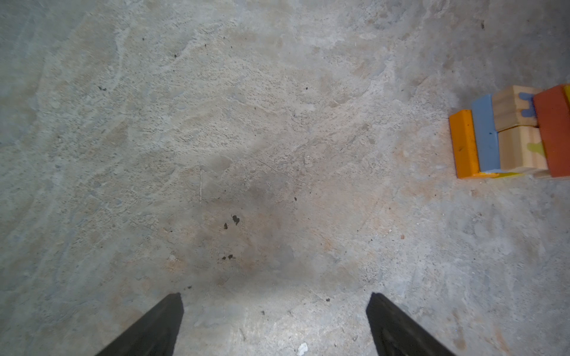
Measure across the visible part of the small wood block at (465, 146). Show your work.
True span: about 5.9 cm
Edges: (452, 115), (478, 178)
Span in pixels = sqrt((478 - 452)^2 + (178 - 115)^2) = 68 px
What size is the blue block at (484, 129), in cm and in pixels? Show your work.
True span: about 6.2 cm
Edges: (480, 97), (491, 172)
Span in pixels = sqrt((491 - 480)^2 + (172 - 97)^2) = 76 px
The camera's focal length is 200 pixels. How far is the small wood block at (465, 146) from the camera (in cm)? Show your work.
Distance from the camera = focal length * true span / span in pixels = 200 * 5.9 / 68 = 17.4 cm
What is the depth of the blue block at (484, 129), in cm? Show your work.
Distance from the camera = focal length * true span / span in pixels = 200 * 6.2 / 76 = 16.3 cm
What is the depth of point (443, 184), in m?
0.18
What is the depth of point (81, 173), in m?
0.14
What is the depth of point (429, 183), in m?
0.18
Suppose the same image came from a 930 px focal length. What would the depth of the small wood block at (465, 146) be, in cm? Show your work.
Distance from the camera = focal length * true span / span in pixels = 930 * 5.9 / 68 = 80.7 cm
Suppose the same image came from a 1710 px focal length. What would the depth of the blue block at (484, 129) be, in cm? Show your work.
Distance from the camera = focal length * true span / span in pixels = 1710 * 6.2 / 76 = 139.5 cm
